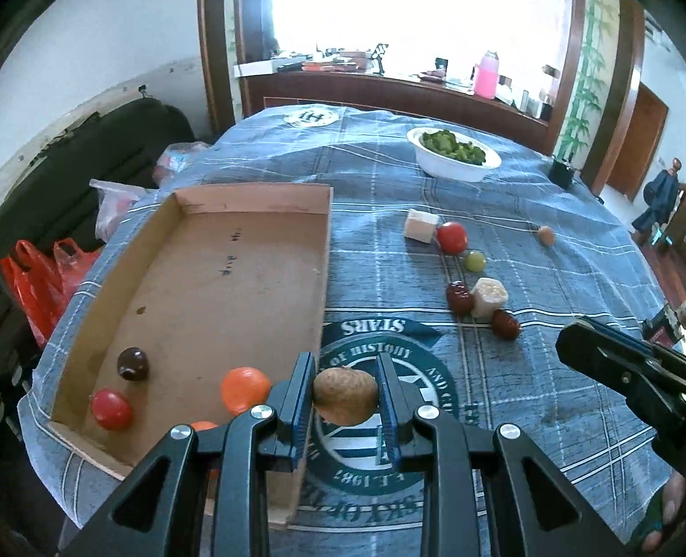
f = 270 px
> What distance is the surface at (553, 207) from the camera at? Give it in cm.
34.8 cm
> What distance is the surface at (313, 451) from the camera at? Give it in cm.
14.7 cm
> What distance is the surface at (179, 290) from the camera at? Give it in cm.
22.2 cm
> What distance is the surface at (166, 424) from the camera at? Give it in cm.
14.3 cm
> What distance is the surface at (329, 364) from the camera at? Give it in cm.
18.9 cm
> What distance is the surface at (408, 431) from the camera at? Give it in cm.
7.3 cm
